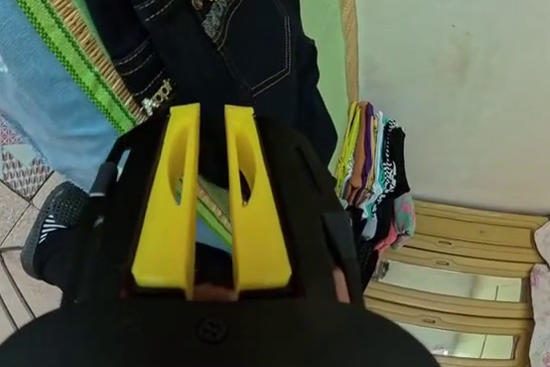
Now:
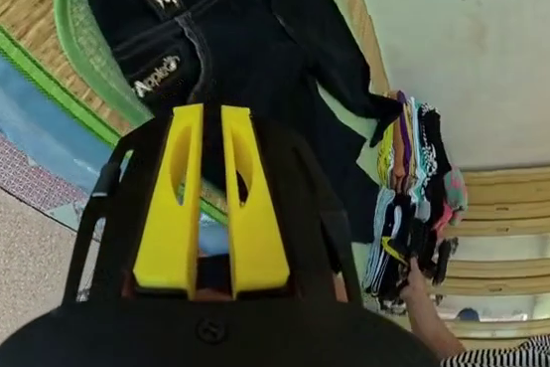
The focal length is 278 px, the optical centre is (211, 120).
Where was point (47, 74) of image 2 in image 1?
out of view
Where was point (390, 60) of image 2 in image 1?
[366, 70]
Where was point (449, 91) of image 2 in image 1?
[419, 114]
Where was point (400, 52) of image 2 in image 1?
[379, 63]
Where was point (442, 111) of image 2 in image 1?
[407, 132]
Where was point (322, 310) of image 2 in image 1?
on the gripper
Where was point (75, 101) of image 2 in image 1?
out of view
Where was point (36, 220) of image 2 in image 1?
out of view
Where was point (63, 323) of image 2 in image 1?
on the gripper
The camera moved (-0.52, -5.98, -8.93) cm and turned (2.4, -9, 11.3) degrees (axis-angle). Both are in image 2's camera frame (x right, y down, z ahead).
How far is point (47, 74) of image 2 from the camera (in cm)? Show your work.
In image 1: out of view, so can't triangulate
Estimated depth ≈ 19.8 cm
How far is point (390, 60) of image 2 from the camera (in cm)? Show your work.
In image 1: (366, 70)
Lens distortion: too large to triangulate
Estimated depth ≈ 114.6 cm
